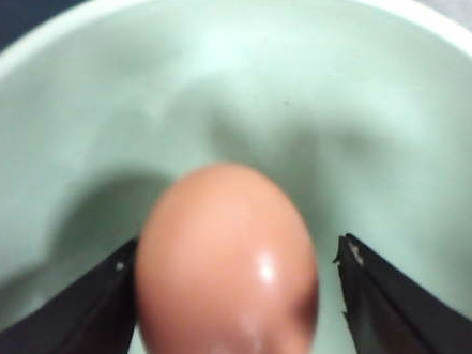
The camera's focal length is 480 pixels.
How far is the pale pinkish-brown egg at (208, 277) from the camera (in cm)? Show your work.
Actual size: about 3.8 cm
Edge pixels: (136, 277), (316, 277)
Apparent size = 316 - 136 = 180 px
Distance = focal length * actual size / apparent size = 480 * 3.8 / 180 = 10.1 cm
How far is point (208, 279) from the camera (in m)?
0.09
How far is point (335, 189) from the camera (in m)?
0.14
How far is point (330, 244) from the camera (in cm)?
14.7
